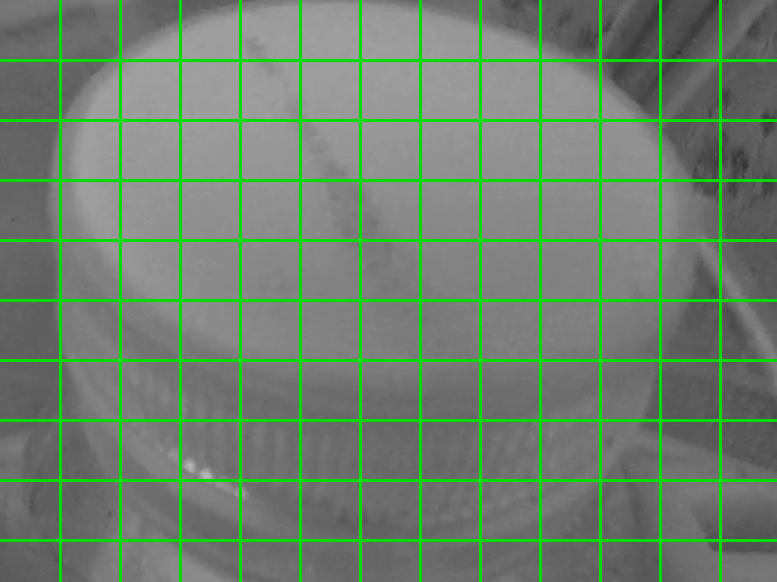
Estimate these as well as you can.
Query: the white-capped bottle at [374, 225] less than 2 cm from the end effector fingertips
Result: Nope.
